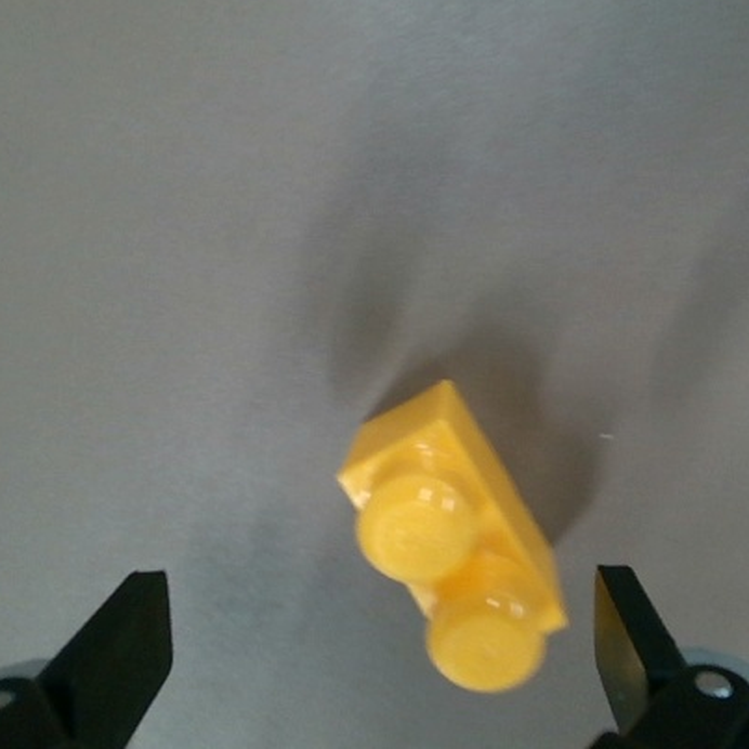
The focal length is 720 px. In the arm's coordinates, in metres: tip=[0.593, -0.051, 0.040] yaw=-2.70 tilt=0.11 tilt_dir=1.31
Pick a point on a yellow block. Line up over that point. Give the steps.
Yellow block: at (452, 556)
Spot straight below the gripper: (386, 583)
Error right in the picture ≈ 0.016 m
Error up in the picture ≈ 0.007 m
Picture right, in the arm's axes = (cos(yaw), sin(yaw)) = (cos(-2.70), sin(-2.70)) = (-0.904, -0.427)
Picture up, in the arm's axes = (-sin(yaw), cos(yaw)) = (0.427, -0.904)
Move = error right * picture right + error up * picture up = 0.016 * (-0.904, -0.427) + 0.007 * (0.427, -0.904) = (-0.011, -0.013) m
New position = tip + move = (0.593, -0.051) + (-0.011, -0.013) = (0.582, -0.064) m
Distance to move = sqrt((-0.011)^2 + (-0.013)^2) = 0.017 m
Lined up to begin with (within 0.02 m)? 0.017 < 0.02, so yes
